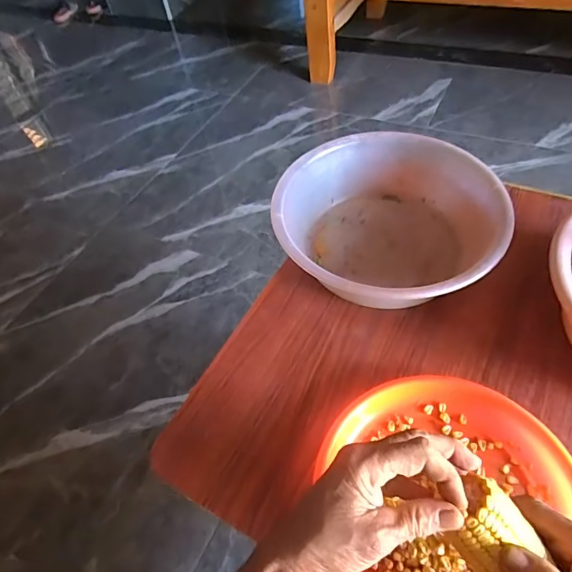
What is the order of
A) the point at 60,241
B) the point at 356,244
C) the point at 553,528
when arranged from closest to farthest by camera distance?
1. the point at 553,528
2. the point at 356,244
3. the point at 60,241

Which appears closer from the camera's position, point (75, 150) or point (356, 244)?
point (356, 244)

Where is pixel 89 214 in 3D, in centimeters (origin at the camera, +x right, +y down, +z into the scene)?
(-62.9, -22.8, 140.1)

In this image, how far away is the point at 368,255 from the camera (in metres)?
0.614

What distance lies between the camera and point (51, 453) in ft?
3.154

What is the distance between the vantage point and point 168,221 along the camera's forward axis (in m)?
1.368

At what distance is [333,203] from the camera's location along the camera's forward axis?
0.666m

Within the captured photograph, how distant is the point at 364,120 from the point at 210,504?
145.9 centimetres

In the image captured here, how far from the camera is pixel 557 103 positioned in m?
1.610

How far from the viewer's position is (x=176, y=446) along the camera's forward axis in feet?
1.522

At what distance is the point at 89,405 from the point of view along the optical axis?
1.011m

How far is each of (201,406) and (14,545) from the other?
0.679 metres

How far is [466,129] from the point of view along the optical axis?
1.561 m

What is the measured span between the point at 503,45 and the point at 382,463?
209.1 centimetres

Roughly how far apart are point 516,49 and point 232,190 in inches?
53.84

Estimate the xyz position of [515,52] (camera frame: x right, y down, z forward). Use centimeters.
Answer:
(95.0, -96.7, 181.9)

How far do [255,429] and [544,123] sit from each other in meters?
1.584

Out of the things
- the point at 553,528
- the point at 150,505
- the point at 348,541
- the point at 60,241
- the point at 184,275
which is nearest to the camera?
the point at 348,541

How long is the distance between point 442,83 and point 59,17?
6.638 feet

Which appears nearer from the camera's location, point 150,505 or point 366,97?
point 150,505

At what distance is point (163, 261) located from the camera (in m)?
1.268

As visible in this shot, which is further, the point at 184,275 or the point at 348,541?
the point at 184,275

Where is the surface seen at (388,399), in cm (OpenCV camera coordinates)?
(11.0, 12.2, 47.4)
